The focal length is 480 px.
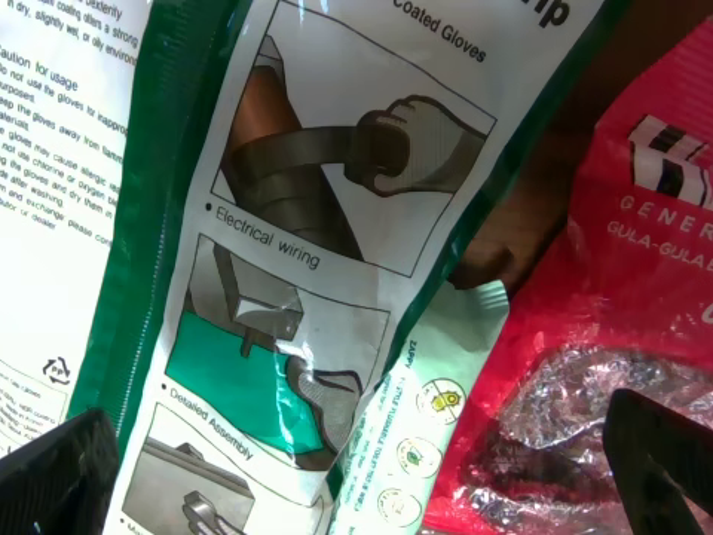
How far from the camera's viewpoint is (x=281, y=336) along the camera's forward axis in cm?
10.3

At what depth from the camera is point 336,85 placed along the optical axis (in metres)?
0.091

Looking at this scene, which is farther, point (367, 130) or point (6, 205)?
point (6, 205)

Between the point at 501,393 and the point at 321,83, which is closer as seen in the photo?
the point at 321,83

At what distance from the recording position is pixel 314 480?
4.42 inches

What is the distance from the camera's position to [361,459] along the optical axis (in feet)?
0.442

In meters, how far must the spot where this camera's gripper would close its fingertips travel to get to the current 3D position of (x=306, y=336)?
0.023

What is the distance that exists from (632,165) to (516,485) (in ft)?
0.311

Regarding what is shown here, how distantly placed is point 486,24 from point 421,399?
0.284 ft

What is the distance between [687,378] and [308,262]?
3.81 inches

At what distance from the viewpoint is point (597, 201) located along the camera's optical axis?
0.116 meters

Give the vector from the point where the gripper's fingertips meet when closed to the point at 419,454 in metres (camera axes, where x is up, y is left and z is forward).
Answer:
(-0.016, -0.019, 0.035)

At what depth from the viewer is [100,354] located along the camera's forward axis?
117 mm

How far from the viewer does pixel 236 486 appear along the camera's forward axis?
0.379ft

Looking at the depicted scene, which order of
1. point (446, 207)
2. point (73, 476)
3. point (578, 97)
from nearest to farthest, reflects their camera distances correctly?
point (73, 476), point (446, 207), point (578, 97)

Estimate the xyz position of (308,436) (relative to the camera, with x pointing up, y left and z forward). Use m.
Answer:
(-0.038, 0.011, 0.108)

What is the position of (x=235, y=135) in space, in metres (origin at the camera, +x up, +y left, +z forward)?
(0.026, 0.024, 0.094)

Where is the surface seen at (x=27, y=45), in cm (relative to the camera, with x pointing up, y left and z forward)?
(4.9, 7.2, 10.3)

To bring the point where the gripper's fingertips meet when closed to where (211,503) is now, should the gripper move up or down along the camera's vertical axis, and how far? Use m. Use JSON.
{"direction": "down", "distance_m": 0.024}

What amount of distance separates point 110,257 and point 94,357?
2.7 cm

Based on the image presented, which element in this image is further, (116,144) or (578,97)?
(578,97)

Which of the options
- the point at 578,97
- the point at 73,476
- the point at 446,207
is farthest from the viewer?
the point at 578,97

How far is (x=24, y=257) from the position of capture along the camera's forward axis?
11.7 centimetres

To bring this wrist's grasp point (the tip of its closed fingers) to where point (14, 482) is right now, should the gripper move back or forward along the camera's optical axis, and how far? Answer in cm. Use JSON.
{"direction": "back", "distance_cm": 2.8}

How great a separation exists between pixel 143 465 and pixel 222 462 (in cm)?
2.3

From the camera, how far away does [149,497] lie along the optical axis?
12.2 cm

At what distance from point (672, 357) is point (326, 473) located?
0.287 feet
